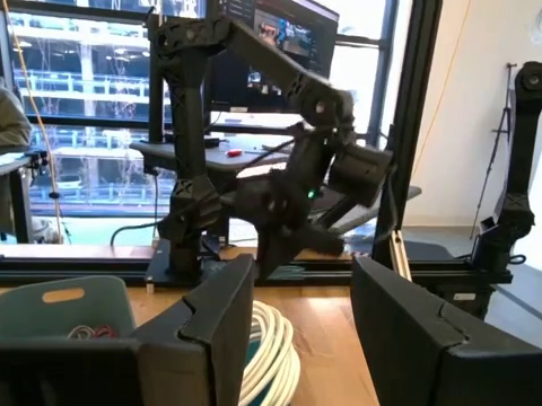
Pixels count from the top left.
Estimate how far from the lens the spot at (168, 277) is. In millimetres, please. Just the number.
618
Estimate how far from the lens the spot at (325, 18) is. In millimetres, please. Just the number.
1247
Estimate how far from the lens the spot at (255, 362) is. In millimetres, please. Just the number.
314
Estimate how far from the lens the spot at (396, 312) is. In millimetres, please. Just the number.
74
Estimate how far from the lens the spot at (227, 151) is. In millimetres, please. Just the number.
1089
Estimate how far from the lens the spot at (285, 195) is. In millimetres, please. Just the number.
463
